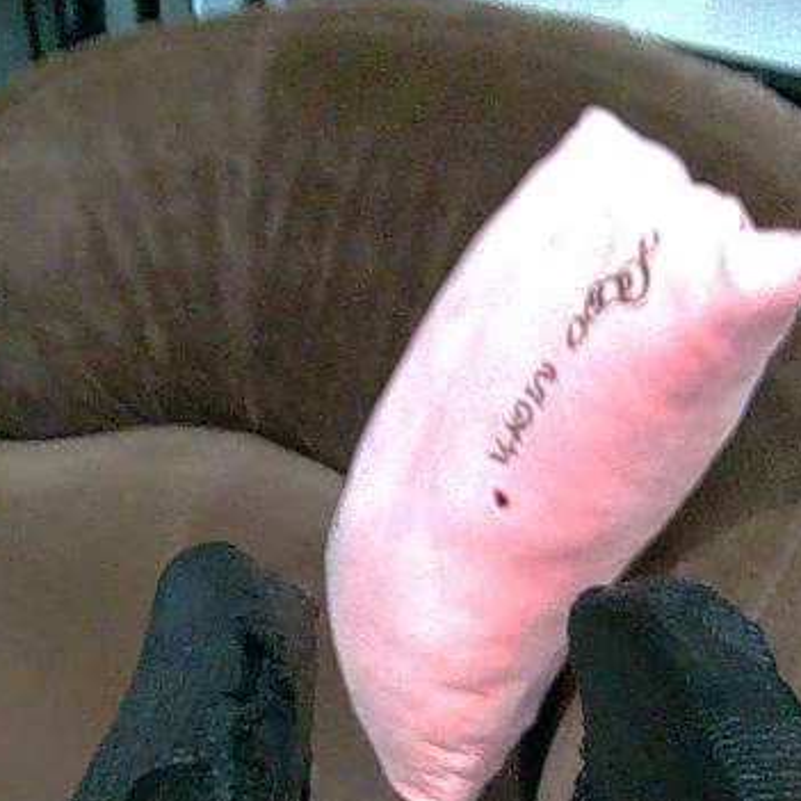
The longest measurement of the pink rectangular pillow is around 35.2 cm.
Depth-wise, of the pink rectangular pillow and the round brown velvet sofa chair, the nearer is the pink rectangular pillow.
